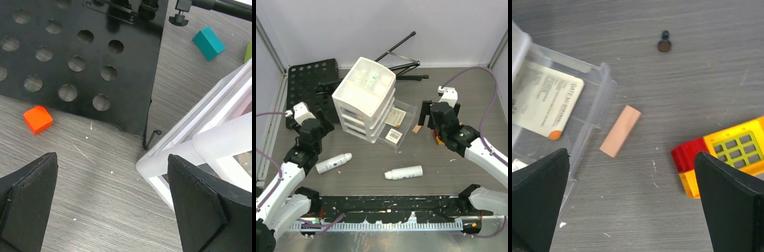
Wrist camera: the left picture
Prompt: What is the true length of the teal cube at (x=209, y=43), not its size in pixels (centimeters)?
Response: Estimated 5.0 centimeters.

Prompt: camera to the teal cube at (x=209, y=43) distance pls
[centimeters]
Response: About 39.4 centimeters from the camera.

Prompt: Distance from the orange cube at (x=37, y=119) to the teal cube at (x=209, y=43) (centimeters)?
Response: They're about 30.6 centimeters apart.

